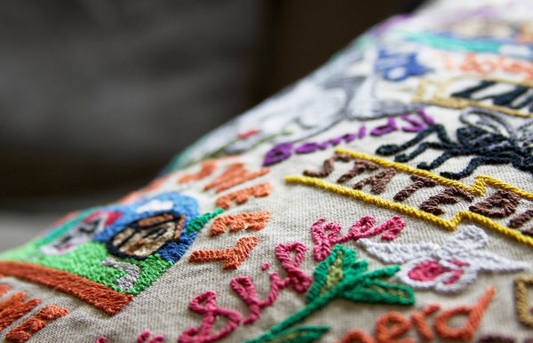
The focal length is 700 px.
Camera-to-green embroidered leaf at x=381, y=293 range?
201 mm
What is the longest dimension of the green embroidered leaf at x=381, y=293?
21 mm
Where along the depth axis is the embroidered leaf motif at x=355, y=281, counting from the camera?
206 mm
